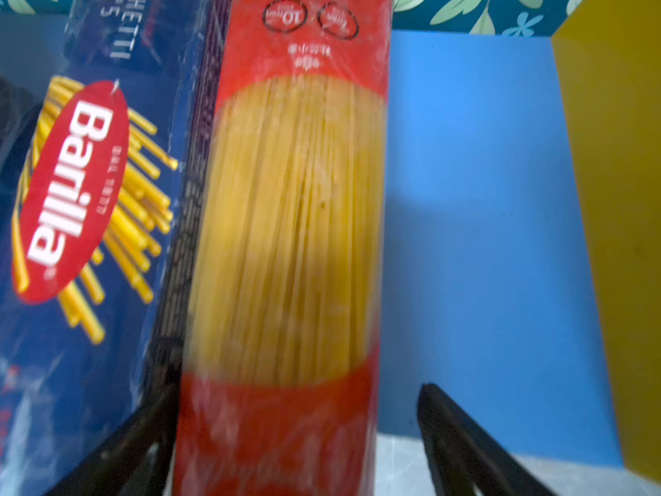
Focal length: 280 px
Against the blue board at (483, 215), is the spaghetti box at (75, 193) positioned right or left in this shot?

left

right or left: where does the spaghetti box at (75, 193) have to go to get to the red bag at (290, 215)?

right

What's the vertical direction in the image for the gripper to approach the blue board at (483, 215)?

up

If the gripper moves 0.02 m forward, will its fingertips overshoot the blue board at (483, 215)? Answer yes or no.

no

